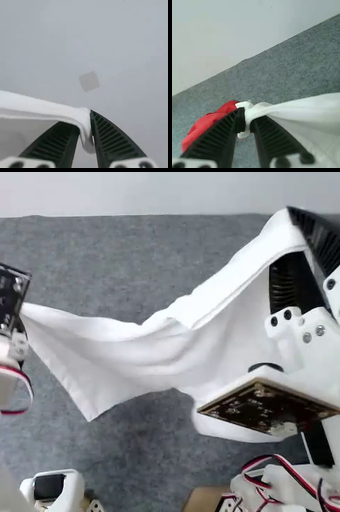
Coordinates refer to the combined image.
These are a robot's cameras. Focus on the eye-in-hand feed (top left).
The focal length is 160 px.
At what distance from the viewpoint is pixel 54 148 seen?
0.291ft

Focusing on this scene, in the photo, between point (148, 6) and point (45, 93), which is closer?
point (148, 6)

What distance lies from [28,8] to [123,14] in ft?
0.95

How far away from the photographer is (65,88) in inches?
20.85

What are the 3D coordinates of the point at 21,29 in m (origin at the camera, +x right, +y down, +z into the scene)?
(-0.196, -0.171, 0.517)

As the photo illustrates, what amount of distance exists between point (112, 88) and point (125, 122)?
0.12 metres

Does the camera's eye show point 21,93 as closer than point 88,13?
No

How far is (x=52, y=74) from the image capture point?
1.738 feet

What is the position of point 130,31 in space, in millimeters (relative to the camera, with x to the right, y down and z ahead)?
(139, -158, 466)

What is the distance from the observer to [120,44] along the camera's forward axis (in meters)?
0.48

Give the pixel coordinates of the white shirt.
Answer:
(28, 104)

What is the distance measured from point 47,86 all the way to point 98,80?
0.17 meters

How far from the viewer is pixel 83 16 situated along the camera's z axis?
1.571 ft

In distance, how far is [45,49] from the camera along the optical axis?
1.689 feet

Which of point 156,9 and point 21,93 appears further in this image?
point 21,93

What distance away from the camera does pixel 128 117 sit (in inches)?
19.64

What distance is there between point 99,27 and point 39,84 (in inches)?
10.51

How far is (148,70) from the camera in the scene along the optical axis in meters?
0.47
